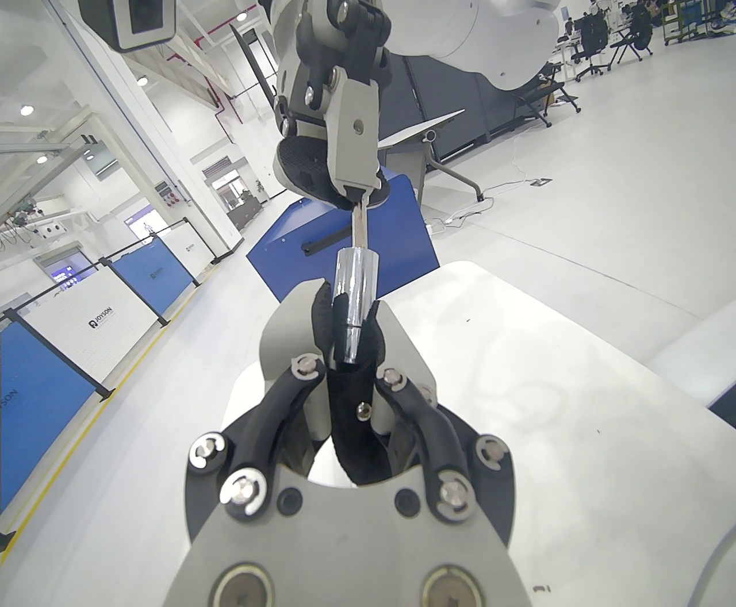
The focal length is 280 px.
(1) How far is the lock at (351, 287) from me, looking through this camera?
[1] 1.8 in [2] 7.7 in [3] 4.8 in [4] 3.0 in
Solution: 3
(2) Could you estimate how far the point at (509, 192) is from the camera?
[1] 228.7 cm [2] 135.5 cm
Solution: 1
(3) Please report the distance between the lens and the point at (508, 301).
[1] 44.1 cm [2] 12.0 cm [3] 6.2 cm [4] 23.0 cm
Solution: 1
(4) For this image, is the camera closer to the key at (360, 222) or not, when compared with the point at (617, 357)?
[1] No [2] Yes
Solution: 2
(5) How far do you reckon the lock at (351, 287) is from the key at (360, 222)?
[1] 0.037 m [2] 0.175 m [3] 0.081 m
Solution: 1
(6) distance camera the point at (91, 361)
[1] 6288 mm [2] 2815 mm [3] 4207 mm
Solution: 2
